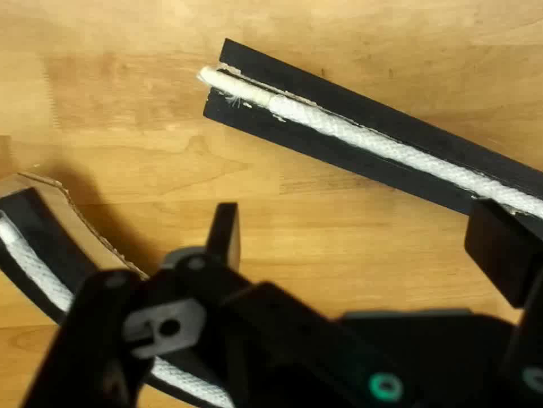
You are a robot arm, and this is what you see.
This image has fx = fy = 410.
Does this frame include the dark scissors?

No

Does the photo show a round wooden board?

No

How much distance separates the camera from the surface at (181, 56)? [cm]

About 41.5 cm

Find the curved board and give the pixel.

(55, 238)

